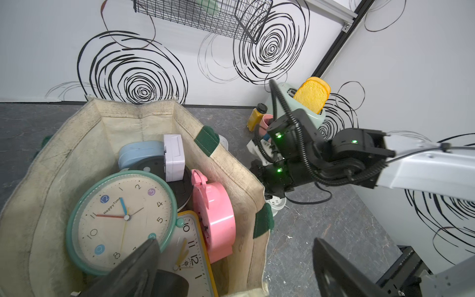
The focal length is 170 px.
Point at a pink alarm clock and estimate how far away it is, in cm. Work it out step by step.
Position in the image: (211, 202)
Edge pixels: (202, 173), (227, 255)
Size in the image = √((227 − 202)² + (255 − 173)²) = 86 px
Physical size ≈ 12.9 cm
Distance = focal length × physical size ÷ size in the image = 170 × 12.9 ÷ 86 = 25.5 cm
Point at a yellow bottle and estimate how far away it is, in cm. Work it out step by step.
Position in the image: (259, 110)
Edge pixels: (248, 128), (264, 104)
Size in the image = √((264 − 248)² + (128 − 104)²) = 29 px
Physical size ≈ 11.0 cm
Distance = focal length × physical size ÷ size in the image = 170 × 11.0 ÷ 29 = 64.5 cm
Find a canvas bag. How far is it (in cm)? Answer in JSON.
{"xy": [78, 157], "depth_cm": 21.2}
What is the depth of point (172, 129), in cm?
30.8
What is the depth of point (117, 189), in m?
0.233
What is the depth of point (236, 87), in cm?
72.6
